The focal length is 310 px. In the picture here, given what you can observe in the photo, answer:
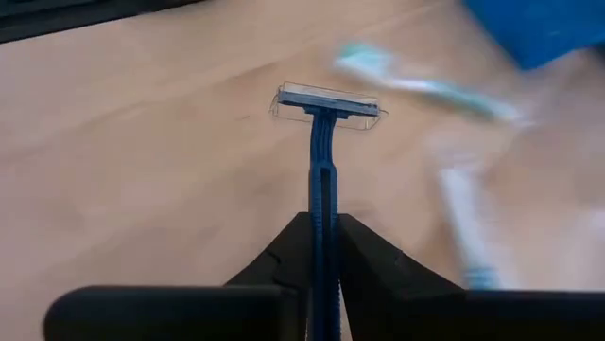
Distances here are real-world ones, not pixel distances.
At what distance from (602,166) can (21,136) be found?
1.357 feet

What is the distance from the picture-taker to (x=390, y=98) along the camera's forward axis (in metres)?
0.210

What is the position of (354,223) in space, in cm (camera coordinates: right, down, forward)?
(1.7, 1.6, 9.6)

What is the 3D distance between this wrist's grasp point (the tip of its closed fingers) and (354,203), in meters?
0.061

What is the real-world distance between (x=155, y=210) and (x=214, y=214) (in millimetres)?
24

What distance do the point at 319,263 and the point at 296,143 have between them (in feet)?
0.287

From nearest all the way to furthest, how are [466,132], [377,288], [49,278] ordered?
[377,288], [49,278], [466,132]

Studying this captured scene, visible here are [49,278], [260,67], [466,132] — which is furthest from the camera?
[466,132]

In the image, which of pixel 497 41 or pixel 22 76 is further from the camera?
pixel 497 41

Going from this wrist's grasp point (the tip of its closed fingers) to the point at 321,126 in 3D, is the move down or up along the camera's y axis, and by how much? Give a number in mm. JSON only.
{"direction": "up", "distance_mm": 35}

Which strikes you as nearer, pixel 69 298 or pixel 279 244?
pixel 69 298

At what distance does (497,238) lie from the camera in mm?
194

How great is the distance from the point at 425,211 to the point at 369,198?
3.8 centimetres

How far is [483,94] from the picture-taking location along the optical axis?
9.89 inches

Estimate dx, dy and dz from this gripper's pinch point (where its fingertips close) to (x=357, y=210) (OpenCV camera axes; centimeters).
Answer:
(2.1, 0.2, 5.6)

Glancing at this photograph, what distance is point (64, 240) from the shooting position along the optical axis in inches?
4.54

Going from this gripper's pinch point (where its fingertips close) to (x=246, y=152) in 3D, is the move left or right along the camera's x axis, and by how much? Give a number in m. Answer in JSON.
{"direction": "left", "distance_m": 0.038}

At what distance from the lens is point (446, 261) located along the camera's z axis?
17.3cm

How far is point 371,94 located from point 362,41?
47 millimetres

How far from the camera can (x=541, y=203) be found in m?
0.223

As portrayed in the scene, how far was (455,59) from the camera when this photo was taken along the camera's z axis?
10.14 inches

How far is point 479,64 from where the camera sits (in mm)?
268

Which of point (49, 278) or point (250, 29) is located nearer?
point (49, 278)

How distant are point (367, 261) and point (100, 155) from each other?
121 millimetres

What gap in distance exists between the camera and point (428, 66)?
0.239 metres

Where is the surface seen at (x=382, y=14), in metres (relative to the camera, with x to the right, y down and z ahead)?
(0.066, -0.126, 0.245)

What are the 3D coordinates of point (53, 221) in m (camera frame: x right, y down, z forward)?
(-0.094, 0.019, 0.116)
